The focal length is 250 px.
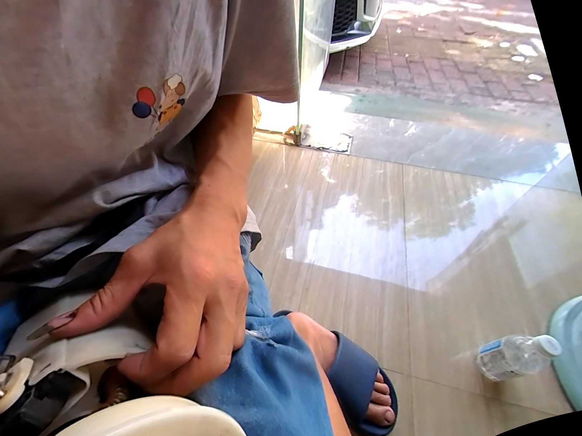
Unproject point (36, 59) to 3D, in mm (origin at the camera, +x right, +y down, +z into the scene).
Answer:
(-144, -90, 144)

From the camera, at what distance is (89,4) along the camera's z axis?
0.146m

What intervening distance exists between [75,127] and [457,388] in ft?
2.204

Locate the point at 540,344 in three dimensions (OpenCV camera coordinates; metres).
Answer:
(0.389, 0.198, 0.396)

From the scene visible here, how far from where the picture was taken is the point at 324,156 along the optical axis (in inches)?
36.25

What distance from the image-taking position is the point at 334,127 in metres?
1.046

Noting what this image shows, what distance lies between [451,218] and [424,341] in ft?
1.174

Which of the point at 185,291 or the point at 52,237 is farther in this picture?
the point at 52,237

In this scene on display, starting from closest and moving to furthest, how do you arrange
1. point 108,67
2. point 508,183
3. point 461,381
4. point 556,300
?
point 108,67
point 461,381
point 556,300
point 508,183

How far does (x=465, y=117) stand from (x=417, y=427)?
3.670 ft

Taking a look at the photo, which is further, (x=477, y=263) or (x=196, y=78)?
(x=477, y=263)

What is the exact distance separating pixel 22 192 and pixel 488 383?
0.728 m

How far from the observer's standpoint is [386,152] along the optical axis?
979 mm

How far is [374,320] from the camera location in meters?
0.562

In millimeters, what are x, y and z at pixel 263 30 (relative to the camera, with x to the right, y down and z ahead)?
(-26, -180, 243)

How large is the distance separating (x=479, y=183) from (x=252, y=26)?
0.810 metres

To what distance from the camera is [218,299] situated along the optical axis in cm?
16.7

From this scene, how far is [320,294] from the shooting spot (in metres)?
0.600

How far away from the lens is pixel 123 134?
0.662 ft

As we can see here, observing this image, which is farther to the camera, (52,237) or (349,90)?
(349,90)

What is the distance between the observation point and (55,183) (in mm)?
209

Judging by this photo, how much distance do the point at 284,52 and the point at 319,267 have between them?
49.1 centimetres

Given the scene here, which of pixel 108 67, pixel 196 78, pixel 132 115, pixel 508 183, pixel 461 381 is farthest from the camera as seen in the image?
pixel 508 183
